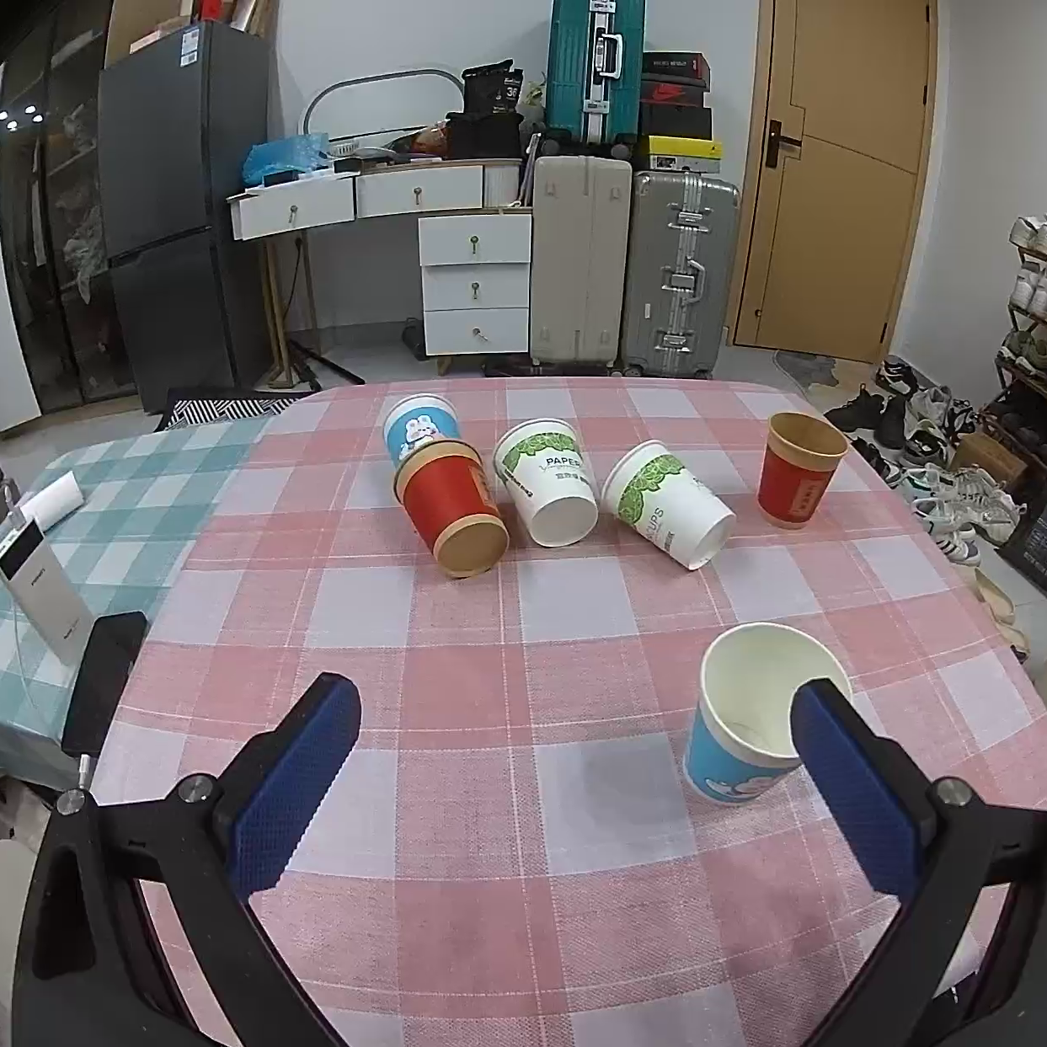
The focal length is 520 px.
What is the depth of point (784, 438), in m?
0.428
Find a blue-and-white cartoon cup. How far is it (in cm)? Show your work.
Position in the image: (421, 419)
Edge pixels: (384, 440), (454, 409)
Apparent size = √((454 - 384)² + (440 - 409)²) = 77 px
Real size ≈ 6.7 cm
Distance = focal length × real size / apparent size = 520 × 6.7 / 77 = 45.2 cm
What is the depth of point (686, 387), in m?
0.656
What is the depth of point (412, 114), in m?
1.389
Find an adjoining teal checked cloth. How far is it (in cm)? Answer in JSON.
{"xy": [150, 488], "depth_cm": 57.4}
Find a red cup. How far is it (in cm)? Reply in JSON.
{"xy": [796, 472], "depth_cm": 39.6}
